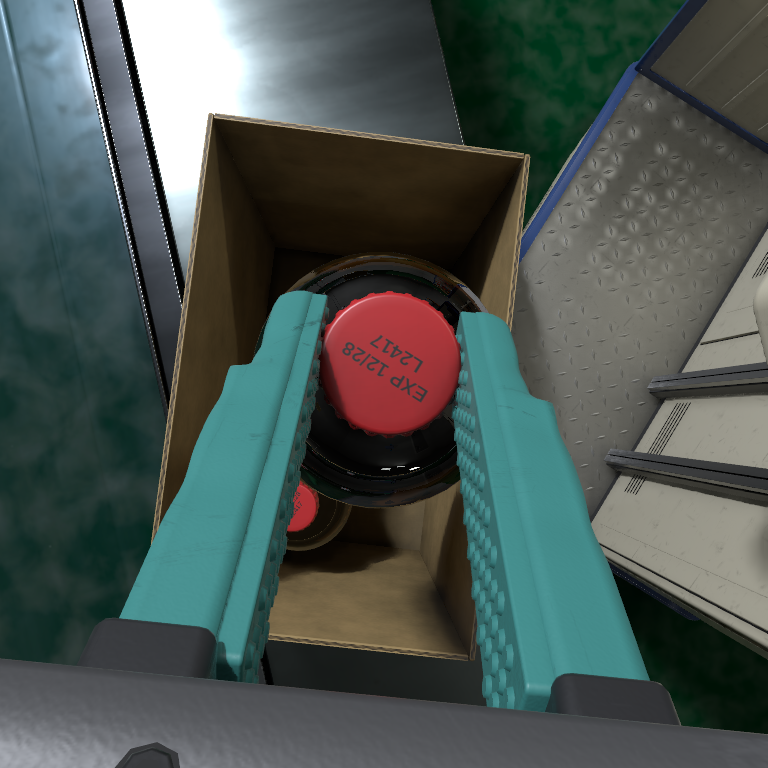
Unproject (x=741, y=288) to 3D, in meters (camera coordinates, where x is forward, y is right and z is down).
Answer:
(1.163, 0.568, -0.152)

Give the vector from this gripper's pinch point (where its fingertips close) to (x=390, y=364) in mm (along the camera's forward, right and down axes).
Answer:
(-19, 0, 7)

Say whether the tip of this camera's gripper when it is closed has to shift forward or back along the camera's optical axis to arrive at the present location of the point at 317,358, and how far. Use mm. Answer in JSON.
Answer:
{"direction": "back", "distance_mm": 18}

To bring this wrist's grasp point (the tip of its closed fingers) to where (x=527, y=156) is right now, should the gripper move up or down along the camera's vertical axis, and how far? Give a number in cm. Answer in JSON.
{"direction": "up", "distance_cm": 10.0}

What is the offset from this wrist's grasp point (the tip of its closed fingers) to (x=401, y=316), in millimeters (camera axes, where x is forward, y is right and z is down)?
(-19, 2, -3)

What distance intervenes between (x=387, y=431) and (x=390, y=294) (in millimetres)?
28

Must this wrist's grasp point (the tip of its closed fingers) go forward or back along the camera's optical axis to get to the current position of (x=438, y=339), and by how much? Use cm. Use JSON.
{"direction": "back", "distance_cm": 1.9}

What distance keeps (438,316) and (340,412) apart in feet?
0.092

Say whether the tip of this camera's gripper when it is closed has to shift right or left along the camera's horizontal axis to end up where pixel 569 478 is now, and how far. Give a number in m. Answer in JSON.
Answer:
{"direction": "right", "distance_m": 0.027}

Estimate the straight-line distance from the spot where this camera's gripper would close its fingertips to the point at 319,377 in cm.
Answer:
2.5

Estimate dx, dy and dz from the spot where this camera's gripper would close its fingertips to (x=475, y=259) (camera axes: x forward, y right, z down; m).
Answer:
(0.321, 0.060, -0.072)

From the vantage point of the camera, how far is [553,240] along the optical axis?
4.066 ft

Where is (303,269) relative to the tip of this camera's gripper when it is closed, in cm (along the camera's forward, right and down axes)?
(45.6, -7.0, -8.6)

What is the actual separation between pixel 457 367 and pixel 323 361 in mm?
27

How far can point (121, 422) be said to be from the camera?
24.61 inches

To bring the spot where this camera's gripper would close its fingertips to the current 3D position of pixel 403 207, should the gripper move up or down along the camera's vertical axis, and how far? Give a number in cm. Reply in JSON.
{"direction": "up", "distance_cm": 10.0}

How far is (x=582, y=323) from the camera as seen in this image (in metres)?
1.235

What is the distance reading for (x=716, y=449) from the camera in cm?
93.2

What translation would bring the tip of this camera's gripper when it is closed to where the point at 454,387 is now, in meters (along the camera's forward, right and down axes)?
(-0.019, 0.013, 0.012)

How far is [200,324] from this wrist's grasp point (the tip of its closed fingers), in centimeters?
23.2
